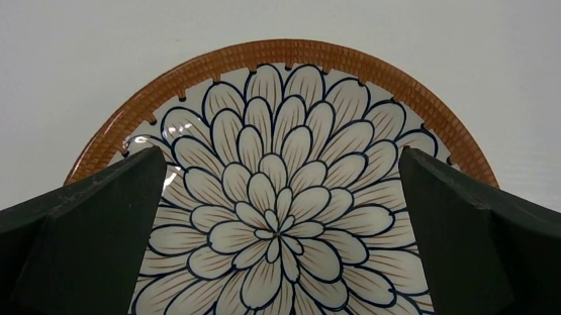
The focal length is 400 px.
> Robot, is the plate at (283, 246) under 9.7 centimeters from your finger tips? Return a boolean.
True
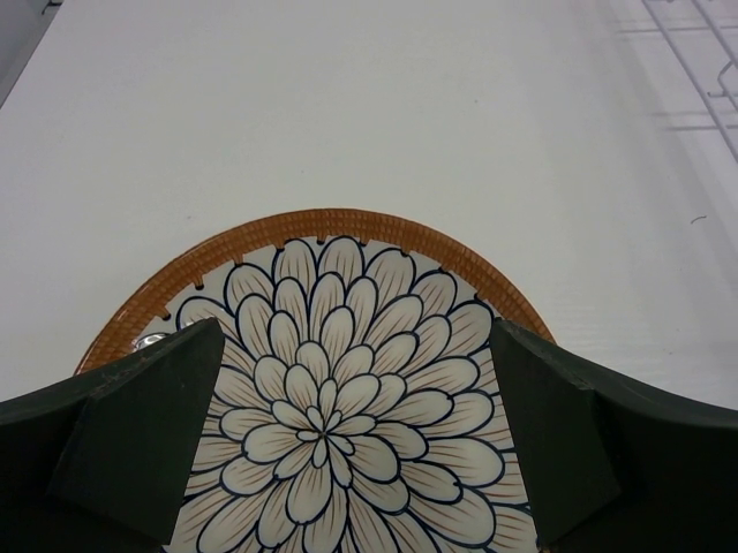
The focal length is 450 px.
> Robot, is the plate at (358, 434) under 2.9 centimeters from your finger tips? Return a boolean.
False
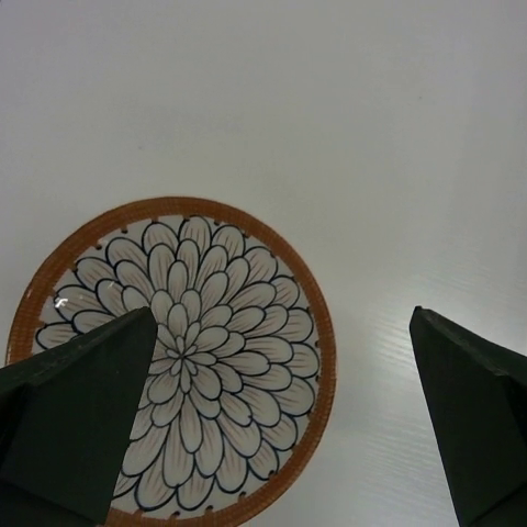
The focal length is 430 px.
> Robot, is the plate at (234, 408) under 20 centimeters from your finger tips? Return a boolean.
True
